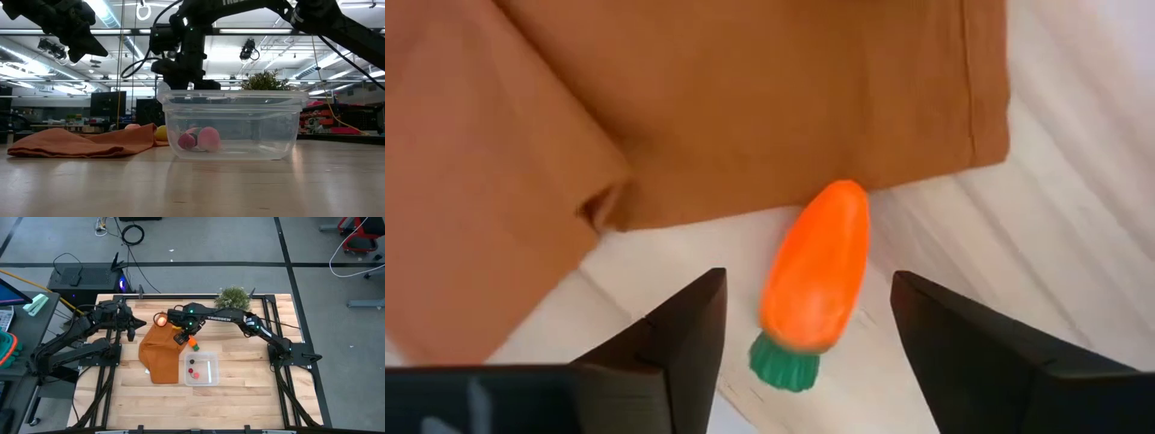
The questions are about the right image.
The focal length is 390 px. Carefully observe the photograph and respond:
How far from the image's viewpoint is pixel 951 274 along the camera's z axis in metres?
0.180

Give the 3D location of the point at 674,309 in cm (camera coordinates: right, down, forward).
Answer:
(-1.8, 1.8, 7.9)

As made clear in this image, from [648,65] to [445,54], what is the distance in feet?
0.295

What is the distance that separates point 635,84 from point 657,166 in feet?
0.115

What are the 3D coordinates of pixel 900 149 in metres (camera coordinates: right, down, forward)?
(0.055, -0.029, 0.160)

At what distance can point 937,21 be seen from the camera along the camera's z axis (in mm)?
143

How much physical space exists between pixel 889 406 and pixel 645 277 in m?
0.144

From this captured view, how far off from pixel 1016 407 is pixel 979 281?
0.129m

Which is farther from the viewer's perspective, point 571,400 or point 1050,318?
point 1050,318

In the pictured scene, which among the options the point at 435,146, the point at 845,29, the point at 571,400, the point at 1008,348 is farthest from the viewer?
the point at 435,146

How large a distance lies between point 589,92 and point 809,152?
94 mm

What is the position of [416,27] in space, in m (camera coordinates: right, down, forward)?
(-0.146, -0.081, 0.163)

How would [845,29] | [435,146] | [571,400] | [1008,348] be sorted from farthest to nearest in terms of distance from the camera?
[435,146], [845,29], [1008,348], [571,400]

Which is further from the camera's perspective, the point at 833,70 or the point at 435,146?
the point at 435,146

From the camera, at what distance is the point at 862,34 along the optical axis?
5.80 inches

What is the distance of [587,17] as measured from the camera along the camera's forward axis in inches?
6.05

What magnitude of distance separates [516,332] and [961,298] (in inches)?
9.01

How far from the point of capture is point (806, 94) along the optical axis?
0.157 metres

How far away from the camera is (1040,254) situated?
0.172 metres

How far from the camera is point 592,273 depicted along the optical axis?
0.655 feet

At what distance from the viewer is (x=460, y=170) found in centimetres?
18.1

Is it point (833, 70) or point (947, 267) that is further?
point (947, 267)

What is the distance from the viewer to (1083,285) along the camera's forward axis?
17.5 centimetres
